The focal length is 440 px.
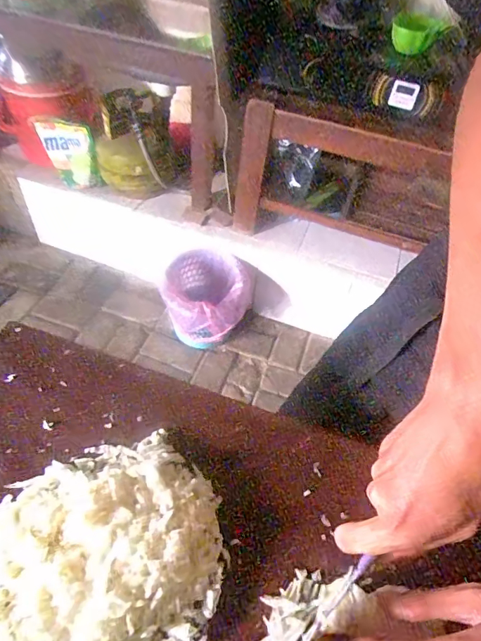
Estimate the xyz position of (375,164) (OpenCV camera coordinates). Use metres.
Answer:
(0.377, -0.436, 1.236)

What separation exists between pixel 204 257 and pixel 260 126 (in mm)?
437

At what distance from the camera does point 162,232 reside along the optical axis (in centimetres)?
146.6

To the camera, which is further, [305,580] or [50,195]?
[50,195]

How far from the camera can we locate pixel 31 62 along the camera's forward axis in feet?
4.138

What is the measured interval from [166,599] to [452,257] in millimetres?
311

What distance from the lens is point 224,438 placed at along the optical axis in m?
0.395

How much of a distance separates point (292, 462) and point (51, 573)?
19.8cm

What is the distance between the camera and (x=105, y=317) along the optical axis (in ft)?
4.996

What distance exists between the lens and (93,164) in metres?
1.425

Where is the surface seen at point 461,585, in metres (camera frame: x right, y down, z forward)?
(0.142, 0.171, 0.284)

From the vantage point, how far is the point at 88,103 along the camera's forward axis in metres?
1.473

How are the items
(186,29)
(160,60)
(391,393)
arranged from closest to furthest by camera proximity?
(391,393) → (160,60) → (186,29)

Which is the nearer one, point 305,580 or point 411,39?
point 305,580

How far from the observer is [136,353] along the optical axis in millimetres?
1503

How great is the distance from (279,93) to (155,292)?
790 mm

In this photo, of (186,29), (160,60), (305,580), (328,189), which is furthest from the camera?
(186,29)

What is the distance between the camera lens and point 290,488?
0.368m

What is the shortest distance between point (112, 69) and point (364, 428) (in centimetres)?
135.9

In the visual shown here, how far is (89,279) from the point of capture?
1694 millimetres

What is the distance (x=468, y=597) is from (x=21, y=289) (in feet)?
5.300

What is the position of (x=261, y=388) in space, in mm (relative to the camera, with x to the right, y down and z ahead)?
(70, 222, 1443)
